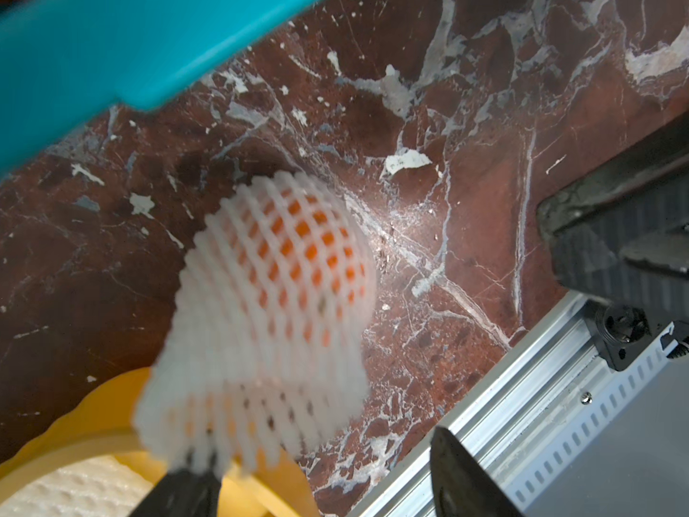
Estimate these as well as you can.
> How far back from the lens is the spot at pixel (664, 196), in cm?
7.9
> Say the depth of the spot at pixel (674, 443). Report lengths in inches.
13.2
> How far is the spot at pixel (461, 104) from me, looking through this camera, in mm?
181
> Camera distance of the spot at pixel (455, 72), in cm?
17.5
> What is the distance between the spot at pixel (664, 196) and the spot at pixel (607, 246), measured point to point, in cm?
1.5
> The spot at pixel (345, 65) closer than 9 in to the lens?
yes
